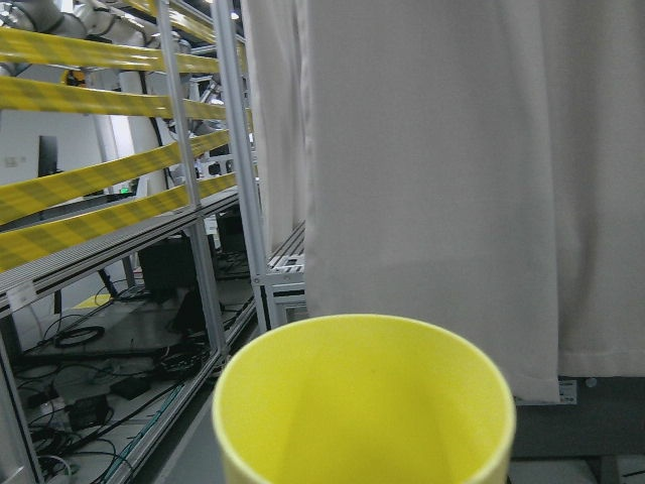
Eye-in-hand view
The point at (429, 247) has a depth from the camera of 0.8 m.
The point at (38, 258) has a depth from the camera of 1.2 m.
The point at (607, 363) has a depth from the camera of 0.8 m.
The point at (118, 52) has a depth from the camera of 1.6 m.
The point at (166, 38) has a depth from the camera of 2.0 m.
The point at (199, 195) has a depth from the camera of 2.2 m.
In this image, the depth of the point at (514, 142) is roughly 0.7 m.
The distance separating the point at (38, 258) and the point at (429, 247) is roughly 1.0 m.
